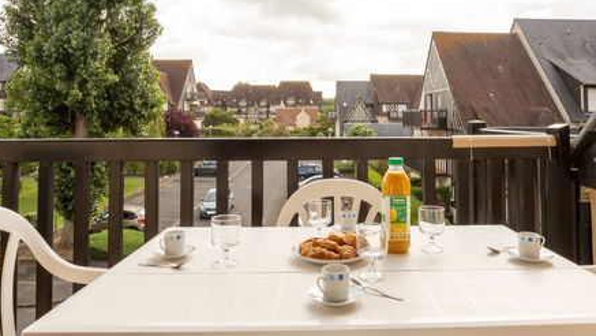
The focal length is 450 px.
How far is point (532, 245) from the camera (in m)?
1.07
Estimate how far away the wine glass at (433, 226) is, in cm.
116.2
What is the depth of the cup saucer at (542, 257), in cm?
110.1
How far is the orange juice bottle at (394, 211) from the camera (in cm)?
111.4
